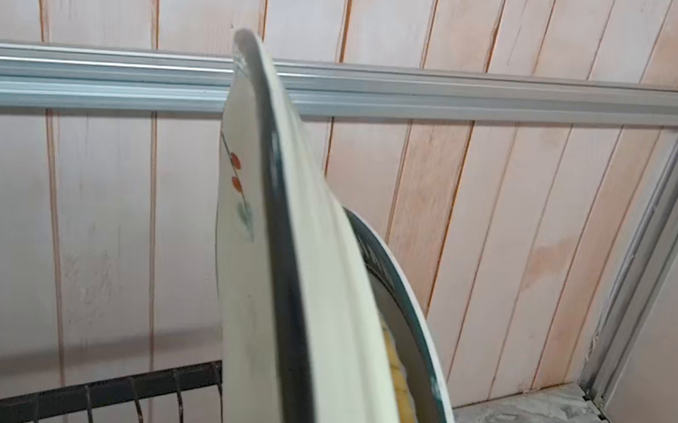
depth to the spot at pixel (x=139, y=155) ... 17.6 in
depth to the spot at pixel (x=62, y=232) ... 18.0 in
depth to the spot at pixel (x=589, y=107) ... 20.1 in
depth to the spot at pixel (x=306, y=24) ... 17.3 in
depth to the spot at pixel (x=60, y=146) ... 16.7 in
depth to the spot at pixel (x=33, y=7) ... 14.9 in
